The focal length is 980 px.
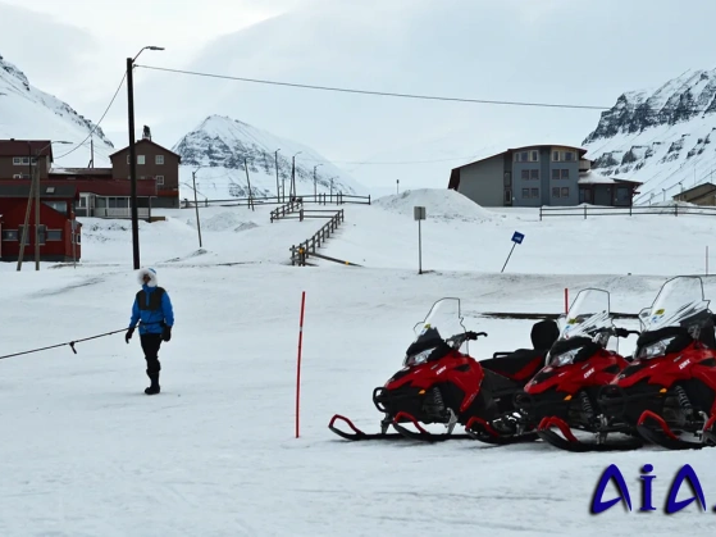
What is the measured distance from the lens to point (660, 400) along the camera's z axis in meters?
8.70

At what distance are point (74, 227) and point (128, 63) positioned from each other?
36769 millimetres

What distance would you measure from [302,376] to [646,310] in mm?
8783

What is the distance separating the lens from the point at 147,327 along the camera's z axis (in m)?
14.9

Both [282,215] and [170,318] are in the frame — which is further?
[282,215]

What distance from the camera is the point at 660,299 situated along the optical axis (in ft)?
29.9

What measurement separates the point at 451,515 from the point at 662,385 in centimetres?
298

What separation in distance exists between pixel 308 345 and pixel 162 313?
27.0 feet

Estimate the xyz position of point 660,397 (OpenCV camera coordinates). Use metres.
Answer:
(2.67, 1.14, 8.67)

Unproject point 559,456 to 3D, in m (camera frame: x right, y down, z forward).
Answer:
(1.69, 1.58, 8.23)

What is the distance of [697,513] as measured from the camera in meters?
6.38

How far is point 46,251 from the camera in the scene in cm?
6539

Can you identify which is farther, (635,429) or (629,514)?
(635,429)

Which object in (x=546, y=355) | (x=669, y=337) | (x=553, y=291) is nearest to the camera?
(x=669, y=337)

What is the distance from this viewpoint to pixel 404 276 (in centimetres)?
3420

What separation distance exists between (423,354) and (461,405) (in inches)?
26.2

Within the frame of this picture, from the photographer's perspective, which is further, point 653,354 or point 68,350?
point 68,350

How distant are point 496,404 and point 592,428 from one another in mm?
1152

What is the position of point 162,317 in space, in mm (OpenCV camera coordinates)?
(-2990, 742, 14889)

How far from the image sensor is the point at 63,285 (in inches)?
1293

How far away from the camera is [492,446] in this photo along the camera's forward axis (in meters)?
9.55

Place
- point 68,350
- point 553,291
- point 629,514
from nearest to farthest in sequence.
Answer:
point 629,514 → point 68,350 → point 553,291

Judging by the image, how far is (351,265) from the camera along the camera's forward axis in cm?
3966
